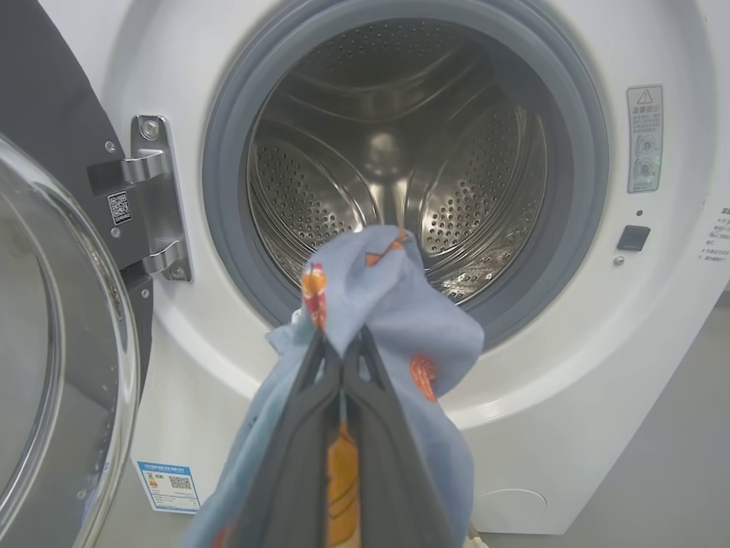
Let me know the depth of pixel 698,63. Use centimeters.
The camera is 24.5 centimeters from pixel 698,63.
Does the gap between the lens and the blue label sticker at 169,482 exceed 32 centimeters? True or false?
true
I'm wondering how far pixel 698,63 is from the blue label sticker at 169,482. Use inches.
Close to 25.4 inches.
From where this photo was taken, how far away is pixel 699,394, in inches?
32.0 inches from the camera.
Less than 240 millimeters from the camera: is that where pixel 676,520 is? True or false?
false
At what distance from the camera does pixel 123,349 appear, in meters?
About 0.170 meters from the camera.
